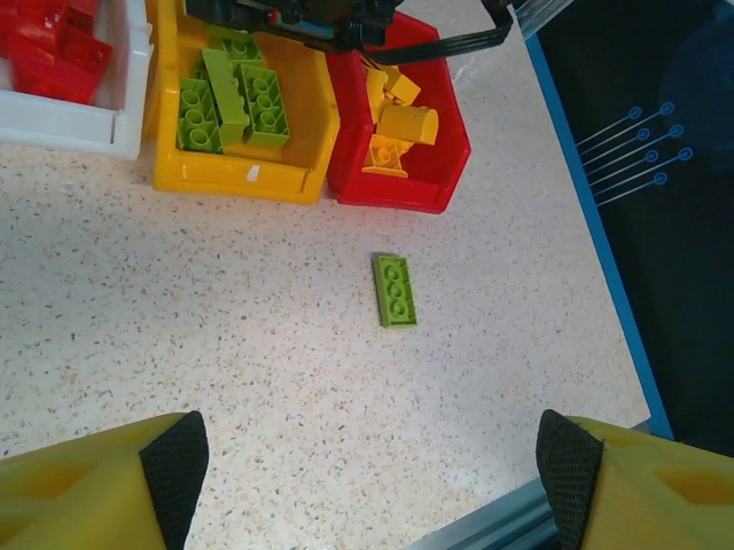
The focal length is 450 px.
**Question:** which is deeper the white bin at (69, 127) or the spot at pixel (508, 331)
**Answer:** The spot at pixel (508, 331).

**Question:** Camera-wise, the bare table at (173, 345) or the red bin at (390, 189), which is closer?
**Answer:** The bare table.

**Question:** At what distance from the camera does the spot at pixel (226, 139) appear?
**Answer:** 34.1 cm.

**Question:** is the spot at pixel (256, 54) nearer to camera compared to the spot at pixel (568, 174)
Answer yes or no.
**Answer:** Yes.

